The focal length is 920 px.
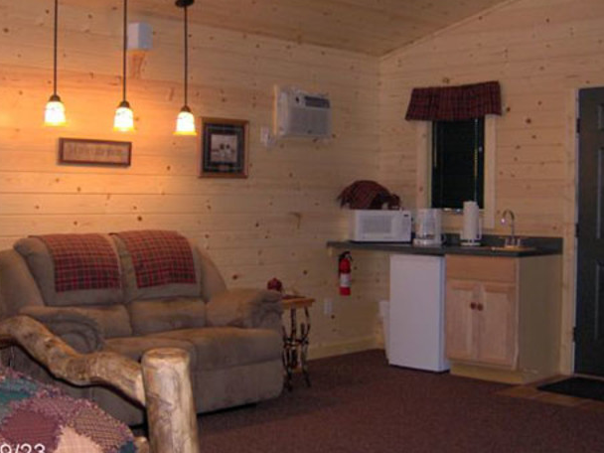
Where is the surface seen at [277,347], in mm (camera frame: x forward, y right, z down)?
(5325, -141, 698)

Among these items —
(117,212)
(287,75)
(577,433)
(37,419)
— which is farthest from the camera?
(287,75)

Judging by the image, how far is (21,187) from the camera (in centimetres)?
525

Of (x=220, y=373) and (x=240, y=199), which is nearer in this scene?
(x=220, y=373)

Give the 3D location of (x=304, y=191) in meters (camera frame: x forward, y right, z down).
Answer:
(6.91, 0.02, -0.26)

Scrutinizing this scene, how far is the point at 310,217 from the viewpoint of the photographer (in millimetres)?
6958

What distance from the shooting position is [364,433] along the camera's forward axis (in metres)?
4.79

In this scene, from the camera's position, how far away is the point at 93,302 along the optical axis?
16.6ft

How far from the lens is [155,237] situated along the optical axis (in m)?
5.51

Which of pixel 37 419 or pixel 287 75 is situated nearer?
pixel 37 419

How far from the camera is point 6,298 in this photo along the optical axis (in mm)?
4811

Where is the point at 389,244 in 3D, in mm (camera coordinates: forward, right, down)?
(6823, 649, 136)

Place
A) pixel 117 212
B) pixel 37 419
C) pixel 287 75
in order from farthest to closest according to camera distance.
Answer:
1. pixel 287 75
2. pixel 117 212
3. pixel 37 419

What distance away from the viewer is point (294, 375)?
20.7 ft

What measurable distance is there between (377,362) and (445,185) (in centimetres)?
146

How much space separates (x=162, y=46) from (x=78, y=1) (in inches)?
27.7

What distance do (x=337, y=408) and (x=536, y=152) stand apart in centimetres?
246

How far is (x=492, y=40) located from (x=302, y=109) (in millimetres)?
1496

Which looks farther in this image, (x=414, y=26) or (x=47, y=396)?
(x=414, y=26)

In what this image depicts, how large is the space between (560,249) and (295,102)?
214 cm

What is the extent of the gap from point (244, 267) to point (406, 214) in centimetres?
133

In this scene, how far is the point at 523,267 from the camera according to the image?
19.9 ft

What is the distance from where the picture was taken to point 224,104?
6.30 meters
